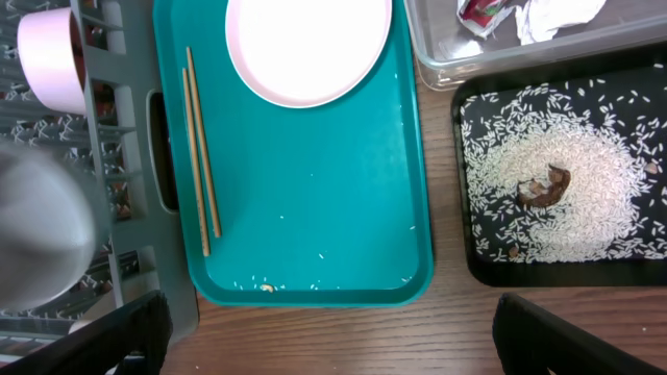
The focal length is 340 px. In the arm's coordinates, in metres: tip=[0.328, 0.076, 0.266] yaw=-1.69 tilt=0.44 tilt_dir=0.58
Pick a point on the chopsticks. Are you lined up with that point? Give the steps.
Chopsticks: pixel (195, 156)
Spot straight below the gripper: (406, 196)
Offset right in the image ≈ -0.262 m
Offset up in the image ≈ 0.039 m
Image right, in the arm's axes = (cos(yaw), sin(yaw)) = (cos(-1.69), sin(-1.69)) = (-0.119, -0.993)
Image up, in the arm's axes = (-sin(yaw), cos(yaw)) = (0.993, -0.119)
Move = offset right · image right + offset up · image up = -0.262 · (-0.119, -0.993) + 0.039 · (0.993, -0.119) = (0.070, 0.256) m
Goal = tip + move = (0.328, 0.076) + (0.070, 0.256) = (0.398, 0.332) m
Distance to move = √(0.070² + 0.256²) = 0.265 m
Lined up (within 0.02 m)? 0.265 ≥ 0.02, so no
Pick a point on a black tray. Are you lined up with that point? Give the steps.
Black tray: pixel (465, 240)
Spot straight below the gripper: (406, 196)
Offset right in the image ≈ 0.058 m
Offset up in the image ≈ -0.041 m
Image right, in the arm's axes = (cos(yaw), sin(yaw)) = (cos(-1.69), sin(-1.69)) = (-0.119, -0.993)
Image up, in the arm's axes = (-sin(yaw), cos(yaw)) = (0.993, -0.119)
Move = offset right · image right + offset up · image up = 0.058 · (-0.119, -0.993) + (-0.041) · (0.993, -0.119) = (-0.048, -0.053) m
Goal = tip + move = (0.328, 0.076) + (-0.048, -0.053) = (0.280, 0.023) m
Distance to move = √((-0.048)² + (-0.053)²) = 0.072 m
Lined up (within 0.02 m)? 0.072 ≥ 0.02, so no
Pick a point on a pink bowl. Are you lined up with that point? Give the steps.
Pink bowl: pixel (47, 60)
Spot straight below the gripper: (406, 196)
Offset right in the image ≈ -0.345 m
Offset up in the image ≈ 0.135 m
Image right, in the arm's axes = (cos(yaw), sin(yaw)) = (cos(-1.69), sin(-1.69)) = (-0.119, -0.993)
Image up, in the arm's axes = (-sin(yaw), cos(yaw)) = (0.993, -0.119)
Move = offset right · image right + offset up · image up = -0.345 · (-0.119, -0.993) + 0.135 · (0.993, -0.119) = (0.175, 0.327) m
Goal = tip + move = (0.328, 0.076) + (0.175, 0.327) = (0.503, 0.403) m
Distance to move = √(0.175² + 0.327²) = 0.371 m
Lined up (within 0.02 m)? 0.371 ≥ 0.02, so no
